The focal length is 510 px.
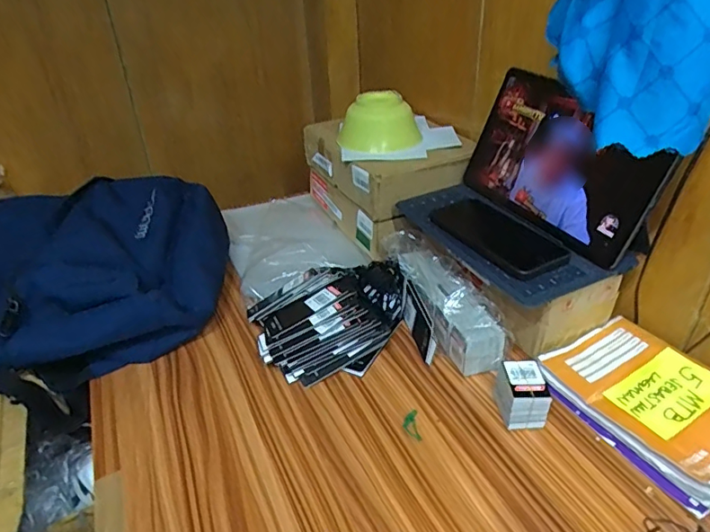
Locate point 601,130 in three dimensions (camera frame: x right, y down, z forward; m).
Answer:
(0.213, -0.117, 0.437)

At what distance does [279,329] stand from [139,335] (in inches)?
6.43

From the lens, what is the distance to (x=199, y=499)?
0.470 m

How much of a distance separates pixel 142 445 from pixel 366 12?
0.938 metres

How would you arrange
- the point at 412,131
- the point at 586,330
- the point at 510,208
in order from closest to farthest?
the point at 586,330 → the point at 510,208 → the point at 412,131

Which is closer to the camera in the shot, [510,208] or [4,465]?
[4,465]

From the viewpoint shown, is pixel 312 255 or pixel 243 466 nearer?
pixel 243 466

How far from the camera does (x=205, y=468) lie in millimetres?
491

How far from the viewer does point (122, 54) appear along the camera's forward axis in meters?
1.042

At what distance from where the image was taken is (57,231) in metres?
0.668

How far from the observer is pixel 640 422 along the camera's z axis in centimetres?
50.2

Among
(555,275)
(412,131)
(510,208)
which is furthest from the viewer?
(412,131)

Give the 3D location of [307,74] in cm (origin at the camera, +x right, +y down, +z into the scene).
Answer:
(-11.3, -45.8, 120.8)

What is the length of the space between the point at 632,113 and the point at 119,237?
60.9 cm

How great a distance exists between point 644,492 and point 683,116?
1.077 feet

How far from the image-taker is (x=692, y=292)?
1.821 ft

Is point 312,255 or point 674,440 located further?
point 312,255

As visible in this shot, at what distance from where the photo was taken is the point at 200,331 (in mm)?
656

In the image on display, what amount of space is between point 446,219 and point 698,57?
0.353m

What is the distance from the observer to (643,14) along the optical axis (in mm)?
393

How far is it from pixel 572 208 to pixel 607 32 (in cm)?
21.6

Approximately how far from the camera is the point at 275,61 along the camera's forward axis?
117.2 centimetres

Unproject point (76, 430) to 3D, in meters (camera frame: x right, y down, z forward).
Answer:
(-0.337, 0.200, 0.614)
